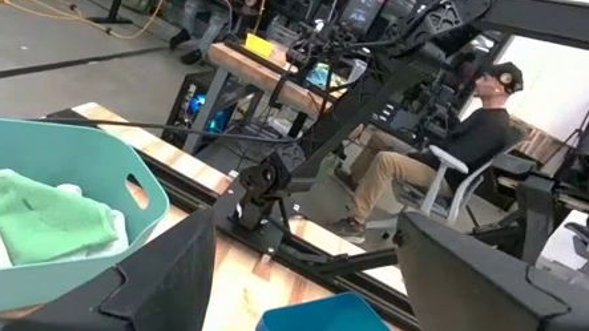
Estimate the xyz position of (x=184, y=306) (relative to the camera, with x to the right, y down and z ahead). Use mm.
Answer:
(-20, 26, 78)

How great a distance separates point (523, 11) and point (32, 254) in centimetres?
54.9

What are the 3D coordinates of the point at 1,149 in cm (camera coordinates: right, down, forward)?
(-33.4, -1.8, 47.2)

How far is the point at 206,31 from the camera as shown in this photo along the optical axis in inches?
171.11

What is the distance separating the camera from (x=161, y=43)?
14.848 ft

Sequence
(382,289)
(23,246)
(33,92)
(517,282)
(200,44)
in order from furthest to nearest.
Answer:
(200,44) → (33,92) → (382,289) → (23,246) → (517,282)

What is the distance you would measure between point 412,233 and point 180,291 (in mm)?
53

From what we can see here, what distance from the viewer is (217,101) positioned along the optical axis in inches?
80.92

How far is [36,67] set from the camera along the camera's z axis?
9.012ft

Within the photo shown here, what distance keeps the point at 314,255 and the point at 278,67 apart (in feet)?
4.688

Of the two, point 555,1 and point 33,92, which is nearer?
point 555,1

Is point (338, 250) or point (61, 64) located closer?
point (338, 250)

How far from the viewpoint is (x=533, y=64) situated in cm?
384.1

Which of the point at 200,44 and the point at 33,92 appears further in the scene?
the point at 200,44

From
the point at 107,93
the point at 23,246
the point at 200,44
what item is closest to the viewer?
the point at 23,246

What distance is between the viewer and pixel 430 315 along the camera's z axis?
0.299 ft

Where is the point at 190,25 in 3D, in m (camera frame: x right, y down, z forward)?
(-1.078, -1.448, 4.375)

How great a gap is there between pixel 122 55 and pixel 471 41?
3.737 m

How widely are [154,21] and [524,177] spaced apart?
492.3 cm

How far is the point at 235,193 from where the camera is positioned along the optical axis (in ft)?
2.477

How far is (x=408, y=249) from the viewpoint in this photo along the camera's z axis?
0.101 m

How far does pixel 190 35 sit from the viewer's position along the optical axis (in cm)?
440.3
